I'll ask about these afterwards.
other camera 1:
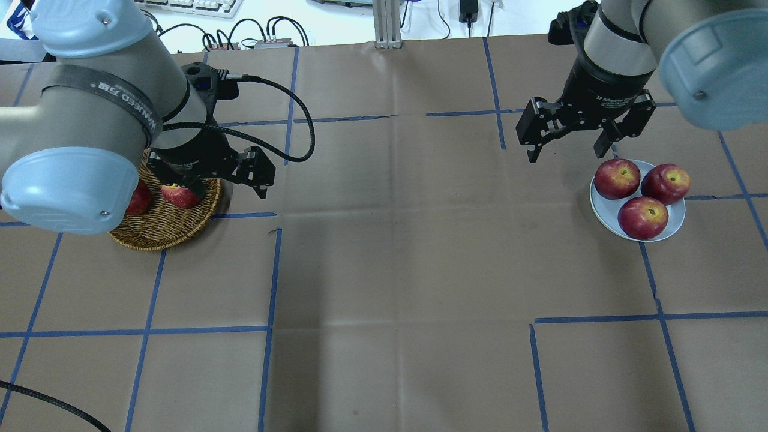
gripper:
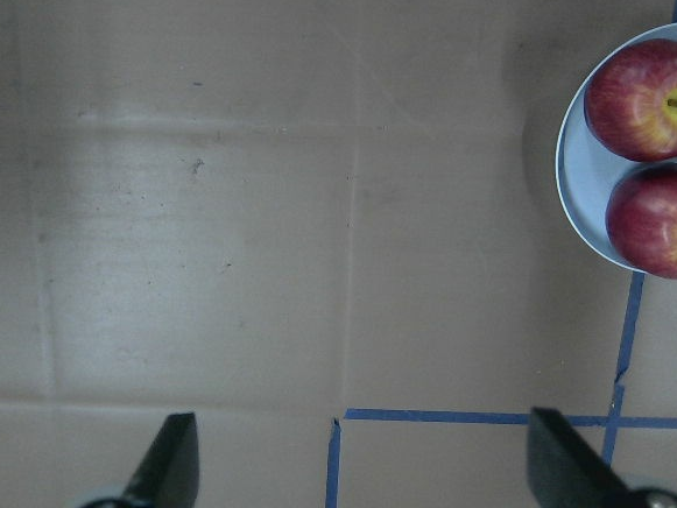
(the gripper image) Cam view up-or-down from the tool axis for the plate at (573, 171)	Up.
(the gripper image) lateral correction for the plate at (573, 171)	Right 0.180 meters.
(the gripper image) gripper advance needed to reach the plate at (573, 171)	0.260 meters.
